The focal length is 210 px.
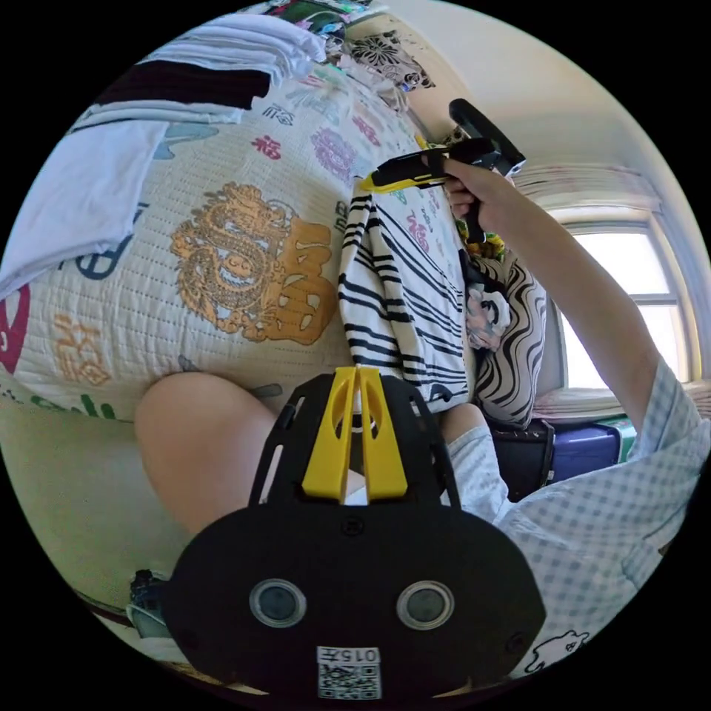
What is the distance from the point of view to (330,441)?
0.08 metres

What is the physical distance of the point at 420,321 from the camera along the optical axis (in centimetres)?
34.5

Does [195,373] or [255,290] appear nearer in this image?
[195,373]

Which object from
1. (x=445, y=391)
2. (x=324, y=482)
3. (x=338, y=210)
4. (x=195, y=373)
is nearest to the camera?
(x=324, y=482)

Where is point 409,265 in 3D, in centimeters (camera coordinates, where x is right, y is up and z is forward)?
(9.2, 17.6, 34.3)

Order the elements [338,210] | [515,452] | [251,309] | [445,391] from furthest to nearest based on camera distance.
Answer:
[515,452], [445,391], [338,210], [251,309]

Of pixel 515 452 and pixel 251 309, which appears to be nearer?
pixel 251 309

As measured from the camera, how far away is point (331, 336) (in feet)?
0.68

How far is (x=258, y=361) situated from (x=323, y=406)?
97 mm

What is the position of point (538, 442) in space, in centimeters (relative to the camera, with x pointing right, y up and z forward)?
(61.4, -27.0, 52.0)

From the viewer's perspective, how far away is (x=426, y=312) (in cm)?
37.1

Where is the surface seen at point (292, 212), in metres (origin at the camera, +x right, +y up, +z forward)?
(-0.067, 0.155, 0.174)

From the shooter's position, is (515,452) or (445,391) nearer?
(445,391)

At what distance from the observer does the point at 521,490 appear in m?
0.51

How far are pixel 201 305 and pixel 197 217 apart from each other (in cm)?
7.4

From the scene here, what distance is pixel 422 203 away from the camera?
17.67 inches

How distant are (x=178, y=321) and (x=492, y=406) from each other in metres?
0.80

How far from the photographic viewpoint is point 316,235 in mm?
197

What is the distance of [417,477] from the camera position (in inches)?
2.48

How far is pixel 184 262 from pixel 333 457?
0.16 meters

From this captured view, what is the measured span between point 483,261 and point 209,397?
125.9cm

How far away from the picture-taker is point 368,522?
0.153ft

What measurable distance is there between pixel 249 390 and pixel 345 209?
0.25 meters
